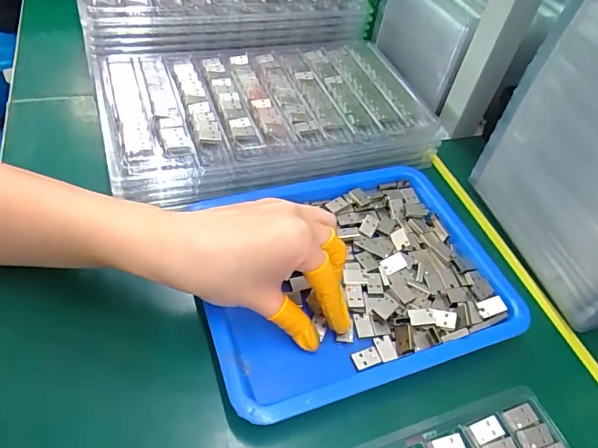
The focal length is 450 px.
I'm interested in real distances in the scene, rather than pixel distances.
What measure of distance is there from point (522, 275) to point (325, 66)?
0.899 feet

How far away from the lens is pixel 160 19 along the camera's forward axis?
430 millimetres

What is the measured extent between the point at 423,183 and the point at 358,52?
0.642ft

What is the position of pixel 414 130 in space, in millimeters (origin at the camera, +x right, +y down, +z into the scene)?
(106, -86, 409)

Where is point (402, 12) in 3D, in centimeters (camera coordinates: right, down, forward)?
(12.7, -25.9, 54.3)

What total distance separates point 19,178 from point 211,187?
0.431 feet

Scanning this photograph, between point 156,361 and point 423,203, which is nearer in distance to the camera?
point 156,361

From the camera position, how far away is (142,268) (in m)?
0.245

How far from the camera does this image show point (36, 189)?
10.87 inches

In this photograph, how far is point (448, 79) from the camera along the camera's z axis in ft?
1.515

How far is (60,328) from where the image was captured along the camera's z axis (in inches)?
11.60

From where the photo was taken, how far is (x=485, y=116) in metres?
0.479

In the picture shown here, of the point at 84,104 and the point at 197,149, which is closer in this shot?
the point at 197,149

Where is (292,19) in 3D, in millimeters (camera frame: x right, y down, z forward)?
(-6, -213, 463)

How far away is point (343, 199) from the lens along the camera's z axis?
1.232 ft

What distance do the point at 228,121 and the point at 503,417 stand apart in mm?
303

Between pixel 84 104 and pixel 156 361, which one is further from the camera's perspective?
pixel 84 104

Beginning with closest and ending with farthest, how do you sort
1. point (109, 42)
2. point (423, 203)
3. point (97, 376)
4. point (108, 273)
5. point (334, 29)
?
point (97, 376)
point (108, 273)
point (423, 203)
point (109, 42)
point (334, 29)

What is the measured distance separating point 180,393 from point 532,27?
0.423 meters

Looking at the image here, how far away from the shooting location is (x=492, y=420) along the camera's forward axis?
0.275m

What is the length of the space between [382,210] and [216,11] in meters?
0.256

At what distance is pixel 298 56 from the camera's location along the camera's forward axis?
1.575 ft

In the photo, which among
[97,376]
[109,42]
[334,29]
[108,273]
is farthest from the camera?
[334,29]
